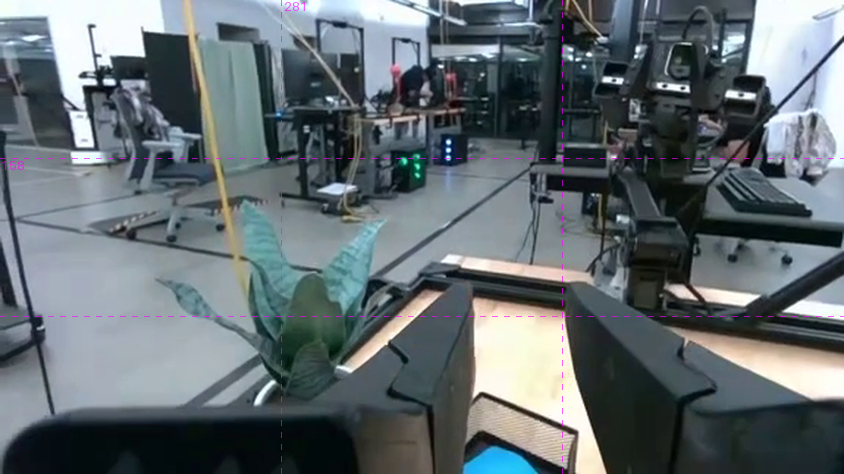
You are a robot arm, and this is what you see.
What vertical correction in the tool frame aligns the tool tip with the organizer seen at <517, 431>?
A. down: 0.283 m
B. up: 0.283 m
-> A
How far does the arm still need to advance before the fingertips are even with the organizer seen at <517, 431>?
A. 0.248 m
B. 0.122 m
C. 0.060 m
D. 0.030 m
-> A
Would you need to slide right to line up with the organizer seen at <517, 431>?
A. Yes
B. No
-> A
